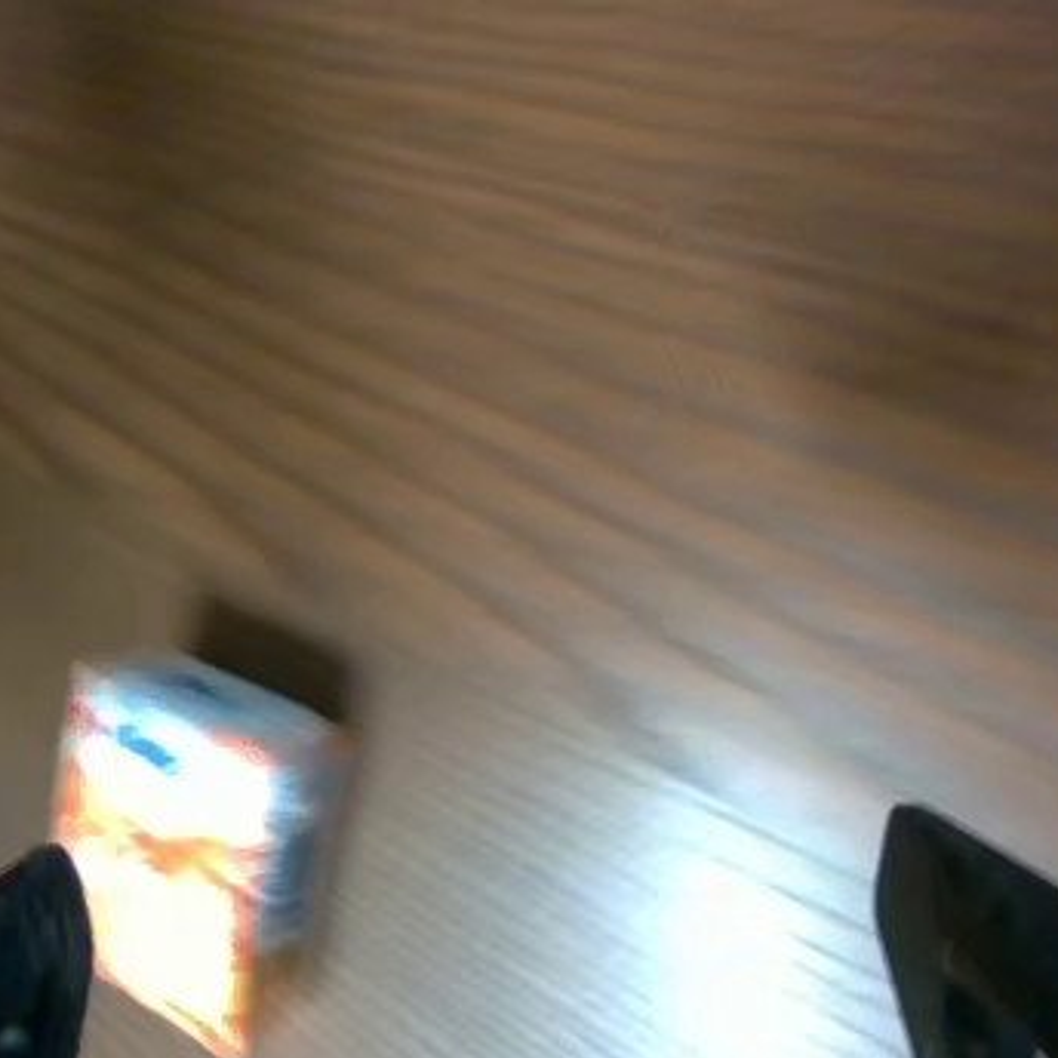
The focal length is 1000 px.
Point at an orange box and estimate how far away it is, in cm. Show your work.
Location: (198, 758)
Endpoints: (152, 1006), (219, 671)
Size in the image = sqrt((219 - 152)^2 + (1006 - 671)^2) = 342 px
Actual size ≈ 7.3 cm
Depth = focal length * actual size / size in the image = 1000 * 7.3 / 342 = 21.3 cm
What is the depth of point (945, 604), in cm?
15.1
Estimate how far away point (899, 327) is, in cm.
15.3
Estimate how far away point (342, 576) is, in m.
0.215
